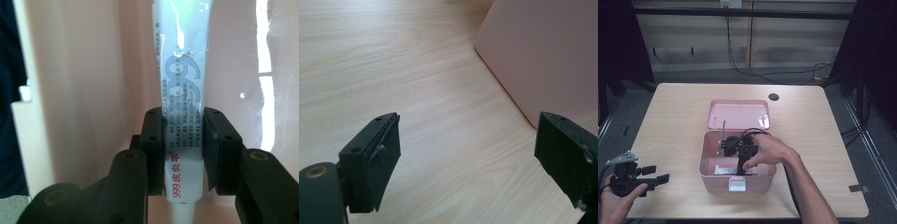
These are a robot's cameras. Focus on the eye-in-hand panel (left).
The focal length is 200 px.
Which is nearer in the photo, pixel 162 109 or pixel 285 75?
pixel 162 109

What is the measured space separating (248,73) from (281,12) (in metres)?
0.05

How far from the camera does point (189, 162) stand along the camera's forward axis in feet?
0.32

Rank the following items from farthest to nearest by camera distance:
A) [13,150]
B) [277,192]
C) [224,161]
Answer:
[13,150] > [224,161] > [277,192]

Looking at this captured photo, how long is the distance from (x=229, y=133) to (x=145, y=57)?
0.400ft

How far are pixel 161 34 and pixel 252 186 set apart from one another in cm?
6.5

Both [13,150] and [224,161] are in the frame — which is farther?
[13,150]

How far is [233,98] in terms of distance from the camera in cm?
16.4

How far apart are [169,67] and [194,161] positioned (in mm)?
45

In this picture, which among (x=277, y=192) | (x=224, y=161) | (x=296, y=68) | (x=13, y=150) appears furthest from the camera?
(x=13, y=150)

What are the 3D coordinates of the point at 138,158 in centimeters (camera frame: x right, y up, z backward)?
(-0.4, -1.6, -7.1)

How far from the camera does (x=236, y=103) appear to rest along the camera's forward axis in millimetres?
164

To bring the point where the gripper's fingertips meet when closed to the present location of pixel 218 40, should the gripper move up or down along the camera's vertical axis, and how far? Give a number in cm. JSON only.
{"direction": "up", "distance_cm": 6.4}

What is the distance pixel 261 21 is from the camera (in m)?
0.15

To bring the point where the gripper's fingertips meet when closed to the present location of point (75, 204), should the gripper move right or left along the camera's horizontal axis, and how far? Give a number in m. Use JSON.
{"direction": "left", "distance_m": 0.037}

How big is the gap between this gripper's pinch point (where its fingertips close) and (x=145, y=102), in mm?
81

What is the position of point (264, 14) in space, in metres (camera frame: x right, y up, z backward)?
(0.086, 0.073, -0.144)

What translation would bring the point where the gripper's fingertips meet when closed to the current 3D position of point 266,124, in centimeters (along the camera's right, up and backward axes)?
(8.0, -0.4, -4.9)

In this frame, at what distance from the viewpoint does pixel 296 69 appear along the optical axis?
0.478ft

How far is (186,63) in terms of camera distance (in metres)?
0.09

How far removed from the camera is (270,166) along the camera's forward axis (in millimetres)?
62

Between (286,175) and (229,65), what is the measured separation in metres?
0.12

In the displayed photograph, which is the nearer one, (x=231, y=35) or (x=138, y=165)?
(x=138, y=165)

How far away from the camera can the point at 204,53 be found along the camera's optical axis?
84mm

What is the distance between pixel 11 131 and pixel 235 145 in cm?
28.4

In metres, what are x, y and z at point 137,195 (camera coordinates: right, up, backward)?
(-0.003, -0.022, -0.054)

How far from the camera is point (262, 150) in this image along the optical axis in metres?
0.07
